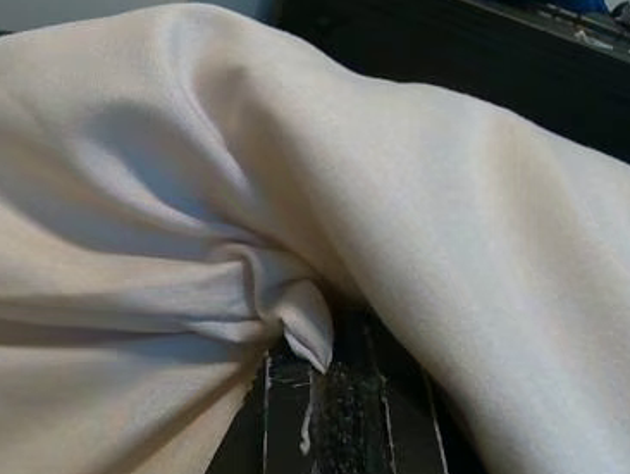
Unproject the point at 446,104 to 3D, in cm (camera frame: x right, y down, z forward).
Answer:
(1.9, -1.9, 10.3)

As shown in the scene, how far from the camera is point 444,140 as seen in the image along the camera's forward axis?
0.095m

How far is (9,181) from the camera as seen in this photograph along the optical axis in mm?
106

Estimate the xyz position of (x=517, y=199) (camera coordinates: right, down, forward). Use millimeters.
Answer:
(26, -5, 92)

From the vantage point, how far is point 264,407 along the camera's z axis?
0.081m

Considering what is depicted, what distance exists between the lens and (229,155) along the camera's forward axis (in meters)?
0.097

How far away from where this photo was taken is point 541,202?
0.301ft

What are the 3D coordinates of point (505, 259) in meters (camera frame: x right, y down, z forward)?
(0.022, 0.003, 0.085)

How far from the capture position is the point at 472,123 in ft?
0.328

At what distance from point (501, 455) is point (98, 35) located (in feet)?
0.270

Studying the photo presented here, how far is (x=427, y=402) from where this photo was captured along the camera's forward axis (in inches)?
3.00

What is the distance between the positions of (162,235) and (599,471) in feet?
0.202

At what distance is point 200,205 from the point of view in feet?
0.326

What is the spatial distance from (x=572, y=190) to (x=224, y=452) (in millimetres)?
55

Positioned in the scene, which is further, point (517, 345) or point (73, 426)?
point (73, 426)

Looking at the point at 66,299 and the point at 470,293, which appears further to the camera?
the point at 66,299

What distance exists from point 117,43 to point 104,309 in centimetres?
4.0

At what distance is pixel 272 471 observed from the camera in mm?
71

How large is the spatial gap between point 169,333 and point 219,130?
3.0cm
